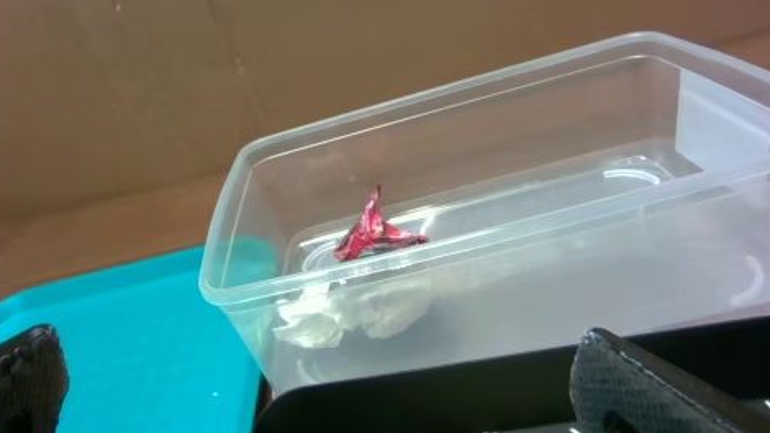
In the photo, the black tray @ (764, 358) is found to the right of the gripper.
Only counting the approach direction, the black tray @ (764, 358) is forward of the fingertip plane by 4 inches.
